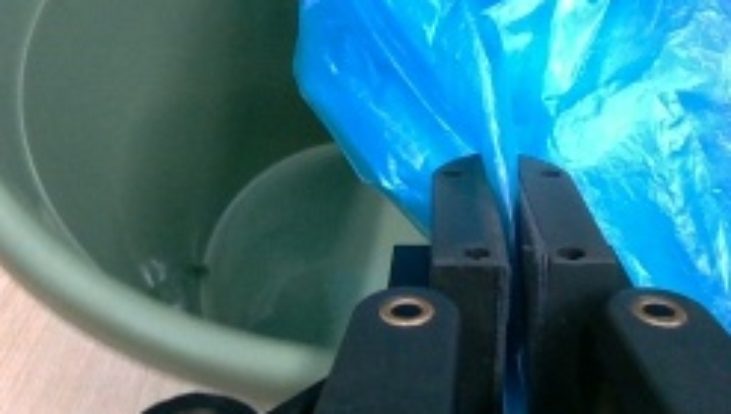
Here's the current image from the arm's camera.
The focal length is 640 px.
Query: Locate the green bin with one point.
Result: (75, 102)
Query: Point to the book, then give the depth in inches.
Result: Can't see any book.
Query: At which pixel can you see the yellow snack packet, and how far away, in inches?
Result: Can't see any yellow snack packet.
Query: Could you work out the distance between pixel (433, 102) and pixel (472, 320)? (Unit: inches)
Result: 2.3
